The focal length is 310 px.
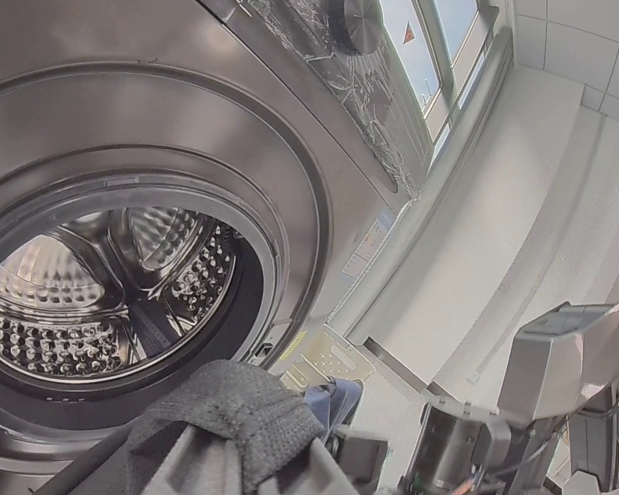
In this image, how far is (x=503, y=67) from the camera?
2078mm

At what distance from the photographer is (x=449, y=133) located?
2.109m

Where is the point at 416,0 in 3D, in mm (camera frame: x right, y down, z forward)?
(647, -1286, 1344)

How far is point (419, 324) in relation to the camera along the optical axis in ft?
7.348

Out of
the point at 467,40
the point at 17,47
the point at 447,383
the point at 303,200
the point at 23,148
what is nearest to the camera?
the point at 17,47

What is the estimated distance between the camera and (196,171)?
199mm

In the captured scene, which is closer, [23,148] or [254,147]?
[23,148]

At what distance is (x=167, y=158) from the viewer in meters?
0.178

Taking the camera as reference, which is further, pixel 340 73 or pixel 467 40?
pixel 467 40

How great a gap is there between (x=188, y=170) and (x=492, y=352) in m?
2.660

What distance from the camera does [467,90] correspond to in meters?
2.034

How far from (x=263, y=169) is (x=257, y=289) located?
146 millimetres

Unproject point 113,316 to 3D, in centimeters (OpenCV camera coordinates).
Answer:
(-38.2, 14.7, 52.7)

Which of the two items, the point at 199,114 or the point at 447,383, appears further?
the point at 447,383

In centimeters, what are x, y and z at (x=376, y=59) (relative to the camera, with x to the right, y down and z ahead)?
(6.8, -16.8, 25.3)

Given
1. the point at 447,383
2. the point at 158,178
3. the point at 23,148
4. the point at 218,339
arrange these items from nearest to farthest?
the point at 23,148 → the point at 158,178 → the point at 218,339 → the point at 447,383

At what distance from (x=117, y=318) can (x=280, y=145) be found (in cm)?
51.1

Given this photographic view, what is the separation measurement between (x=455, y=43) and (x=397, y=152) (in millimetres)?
2204

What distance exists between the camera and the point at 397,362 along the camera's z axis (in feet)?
7.470

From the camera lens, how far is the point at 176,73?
0.485 ft

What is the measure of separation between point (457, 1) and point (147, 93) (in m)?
2.368

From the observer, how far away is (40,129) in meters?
0.113

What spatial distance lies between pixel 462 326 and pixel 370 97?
225.4 cm
